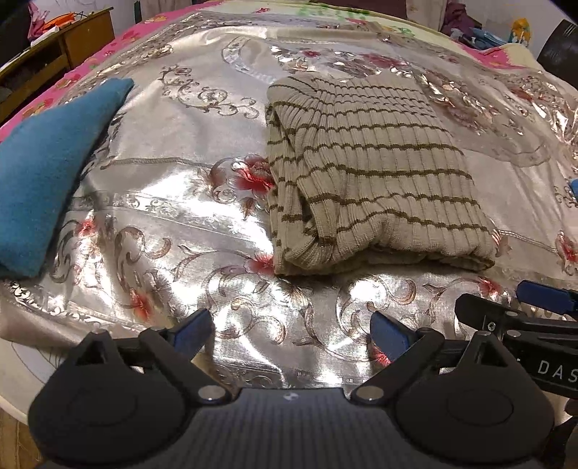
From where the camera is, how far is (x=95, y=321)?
163mm

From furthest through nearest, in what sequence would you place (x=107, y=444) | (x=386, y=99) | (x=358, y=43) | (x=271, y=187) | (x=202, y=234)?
(x=358, y=43) → (x=386, y=99) → (x=271, y=187) → (x=202, y=234) → (x=107, y=444)

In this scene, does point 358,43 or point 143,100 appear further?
point 358,43

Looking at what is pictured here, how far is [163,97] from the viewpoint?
28.1cm

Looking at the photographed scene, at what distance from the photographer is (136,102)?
281mm

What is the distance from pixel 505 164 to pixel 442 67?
0.400m

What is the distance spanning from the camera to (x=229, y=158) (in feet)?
0.768

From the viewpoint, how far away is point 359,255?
0.572 ft

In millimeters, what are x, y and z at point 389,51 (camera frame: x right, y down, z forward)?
(236, -481, 485)

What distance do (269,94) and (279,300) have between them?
0.674ft

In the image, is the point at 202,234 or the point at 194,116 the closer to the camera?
the point at 202,234

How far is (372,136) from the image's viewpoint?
0.206 meters

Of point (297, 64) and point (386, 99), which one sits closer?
point (386, 99)

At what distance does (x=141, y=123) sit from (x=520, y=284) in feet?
1.395

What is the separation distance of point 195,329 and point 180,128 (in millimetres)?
225

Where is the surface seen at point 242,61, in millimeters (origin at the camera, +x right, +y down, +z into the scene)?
(-78, -310, 356)

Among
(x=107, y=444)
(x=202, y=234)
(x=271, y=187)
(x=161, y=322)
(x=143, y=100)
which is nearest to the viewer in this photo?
(x=107, y=444)

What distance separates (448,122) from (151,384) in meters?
0.441

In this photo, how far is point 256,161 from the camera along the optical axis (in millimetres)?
237

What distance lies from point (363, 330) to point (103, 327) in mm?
190

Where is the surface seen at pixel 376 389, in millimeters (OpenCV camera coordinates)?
(22, 36, 61)

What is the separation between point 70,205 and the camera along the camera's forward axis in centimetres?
21.3

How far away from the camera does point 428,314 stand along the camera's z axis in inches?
6.66
